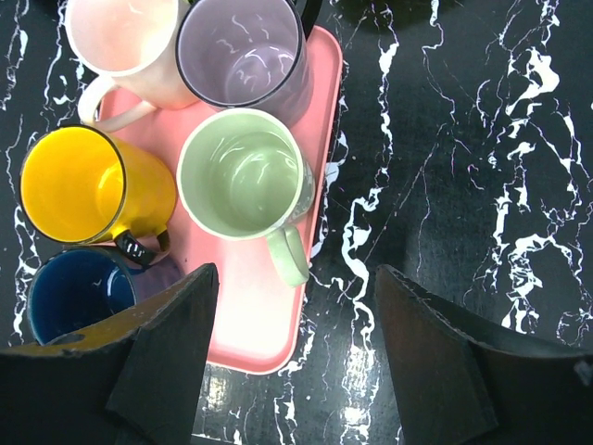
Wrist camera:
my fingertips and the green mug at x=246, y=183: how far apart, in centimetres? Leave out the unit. 19.0
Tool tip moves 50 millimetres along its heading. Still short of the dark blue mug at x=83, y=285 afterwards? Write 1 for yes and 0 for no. 1
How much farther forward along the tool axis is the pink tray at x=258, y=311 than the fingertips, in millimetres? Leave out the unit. 70
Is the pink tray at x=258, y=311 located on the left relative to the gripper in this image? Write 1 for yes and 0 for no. 1
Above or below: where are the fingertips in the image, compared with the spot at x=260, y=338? above
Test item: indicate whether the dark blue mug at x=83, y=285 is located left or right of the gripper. left
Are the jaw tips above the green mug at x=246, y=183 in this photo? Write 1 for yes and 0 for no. 0
